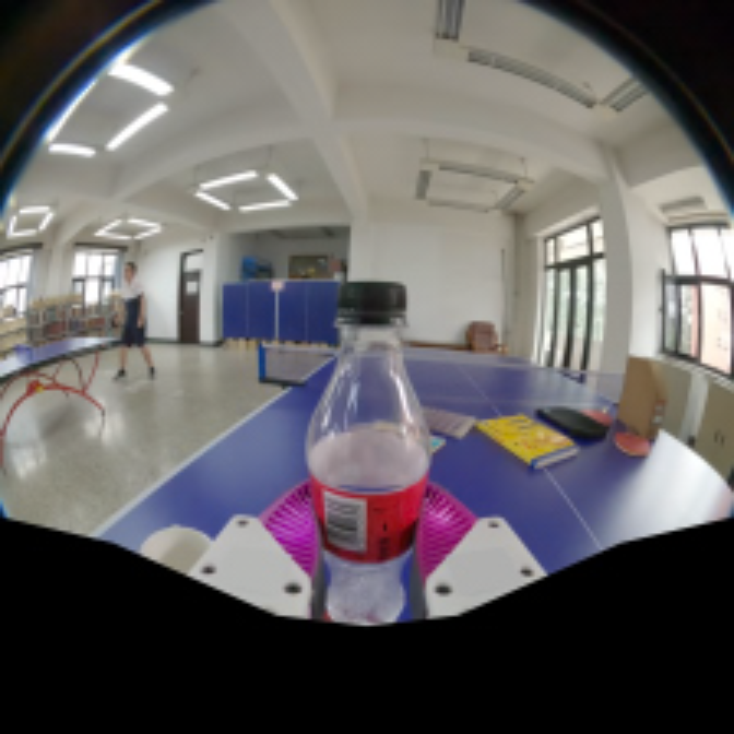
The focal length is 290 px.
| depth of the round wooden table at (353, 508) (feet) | Not visible |
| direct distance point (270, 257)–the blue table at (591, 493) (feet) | 31.1 |
